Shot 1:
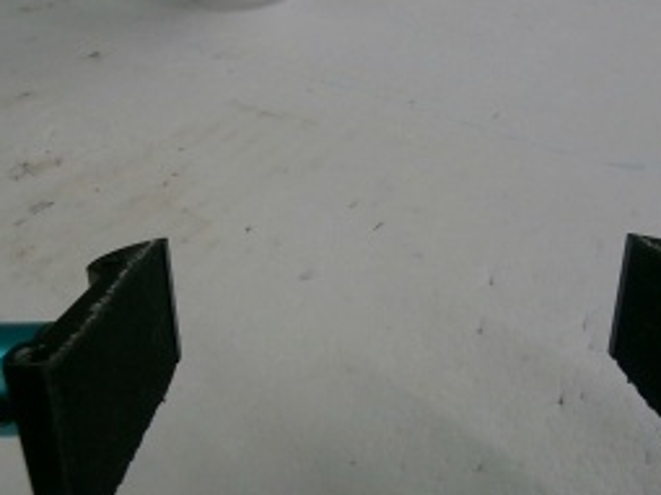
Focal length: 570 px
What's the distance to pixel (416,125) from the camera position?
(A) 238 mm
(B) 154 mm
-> A
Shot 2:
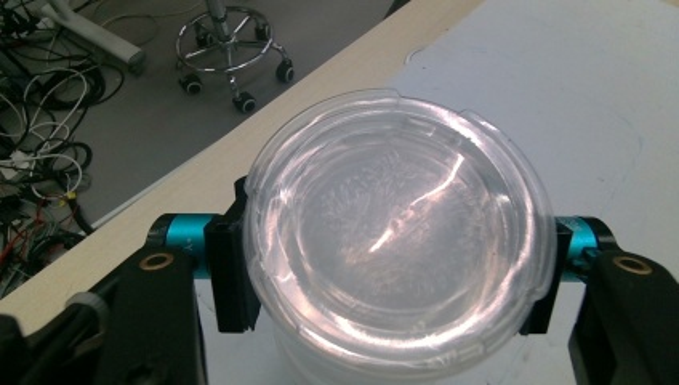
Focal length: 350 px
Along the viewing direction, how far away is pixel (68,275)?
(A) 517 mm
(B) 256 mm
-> B
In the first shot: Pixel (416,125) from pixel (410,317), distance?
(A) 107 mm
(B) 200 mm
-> A
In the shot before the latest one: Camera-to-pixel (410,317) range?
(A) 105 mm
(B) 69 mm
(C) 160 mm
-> C
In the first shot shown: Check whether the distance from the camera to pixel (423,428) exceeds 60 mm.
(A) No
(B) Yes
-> B
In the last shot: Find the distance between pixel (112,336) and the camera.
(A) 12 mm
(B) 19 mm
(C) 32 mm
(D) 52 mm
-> D
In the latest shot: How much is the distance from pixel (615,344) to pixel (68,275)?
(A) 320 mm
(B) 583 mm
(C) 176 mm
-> A
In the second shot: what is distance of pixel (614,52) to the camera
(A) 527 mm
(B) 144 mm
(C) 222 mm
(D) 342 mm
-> D
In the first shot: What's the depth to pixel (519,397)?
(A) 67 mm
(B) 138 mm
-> B
